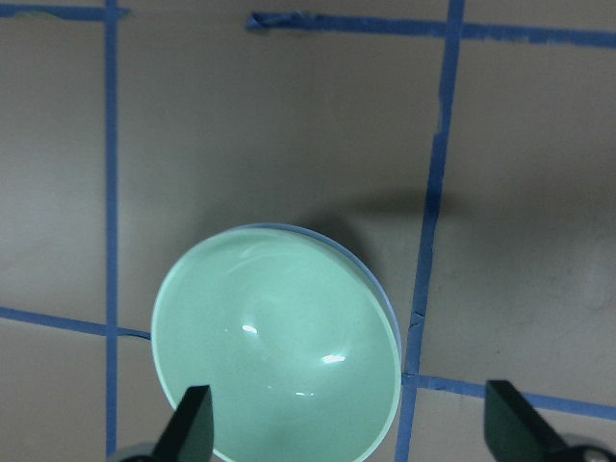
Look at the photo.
Point x=550, y=225 appears at a camera distance of 296 millimeters.
Point x=245, y=17 is at a depth of 306 millimeters.
The distance between the camera and point x=6, y=77 comes out to 340 millimeters.
For point x=395, y=74 versus point x=79, y=370, closer to the camera is point x=395, y=74.
Point x=371, y=358 is at a depth of 288 millimeters.
